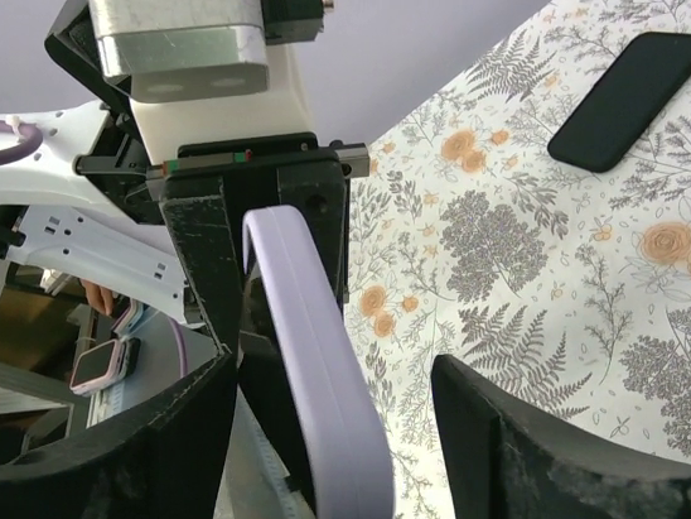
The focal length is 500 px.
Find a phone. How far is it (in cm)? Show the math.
Position in the image: (624, 99)
Edges: (572, 164), (682, 32)
Size in the image = sqrt((682 - 572)**2 + (164 - 32)**2) = 172 px
Physical size ~ 15.5 cm
Distance from the camera = focal length * physical size / size in the image = 500 * 15.5 / 172 = 45.1 cm
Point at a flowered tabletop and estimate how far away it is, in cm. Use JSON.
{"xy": [521, 286], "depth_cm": 47.7}
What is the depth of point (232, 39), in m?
0.121
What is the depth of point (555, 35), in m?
0.581
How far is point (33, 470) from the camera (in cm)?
6.4
